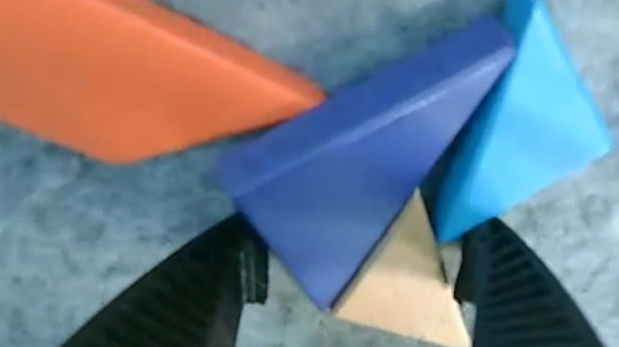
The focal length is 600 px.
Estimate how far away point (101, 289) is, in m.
0.123
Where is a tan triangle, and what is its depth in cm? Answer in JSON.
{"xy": [400, 293], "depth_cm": 11.7}
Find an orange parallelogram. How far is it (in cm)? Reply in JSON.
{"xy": [21, 36], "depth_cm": 8.4}
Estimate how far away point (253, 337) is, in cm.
13.5
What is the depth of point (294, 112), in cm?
9.5
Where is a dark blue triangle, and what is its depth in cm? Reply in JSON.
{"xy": [324, 182], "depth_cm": 9.4}
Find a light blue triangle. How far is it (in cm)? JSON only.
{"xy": [539, 126], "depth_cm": 9.8}
